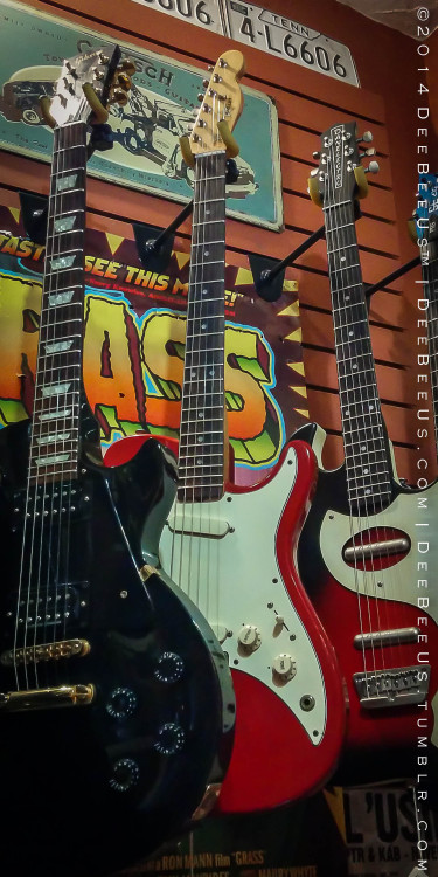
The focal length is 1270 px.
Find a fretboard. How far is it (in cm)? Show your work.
Position in the image: (61, 315)
Edges: (54, 480), (71, 125)
Span in pixels = √((71 − 54)² + (480 − 125)²) = 355 px
True span ≈ 45.2 cm
Depth = focal length × true span / span in pixels = 1270 × 45.2 / 355 = 161.7 cm
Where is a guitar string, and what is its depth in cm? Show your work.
Position in the image: (34, 509)
Edges: (29, 686), (53, 163)
Span in pixels = √((53 − 29)² + (686 − 163)²) = 524 px
True span ≈ 60.6 cm
Depth = focal length × true span / span in pixels = 1270 × 60.6 / 524 = 146.9 cm
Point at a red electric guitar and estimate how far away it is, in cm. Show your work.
Position in the image: (240, 525)
Edges: (222, 57), (280, 800)
Span in pixels = √((280 − 222)² + (800 − 57)²) = 745 px
True span ≈ 90.9 cm
Depth = focal length × true span / span in pixels = 1270 × 90.9 / 745 = 155.0 cm
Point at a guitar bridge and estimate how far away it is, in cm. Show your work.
Position in the image: (393, 686)
Edges: (357, 691), (429, 682)
Span in pixels = √((429 − 357)² + (691 − 682)²) = 73 px
True span ≈ 9.0 cm
Depth = focal length × true span / span in pixels = 1270 × 9.0 / 73 = 156.6 cm
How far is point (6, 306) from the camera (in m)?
1.80
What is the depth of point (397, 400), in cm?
217.9
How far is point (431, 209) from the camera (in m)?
2.03
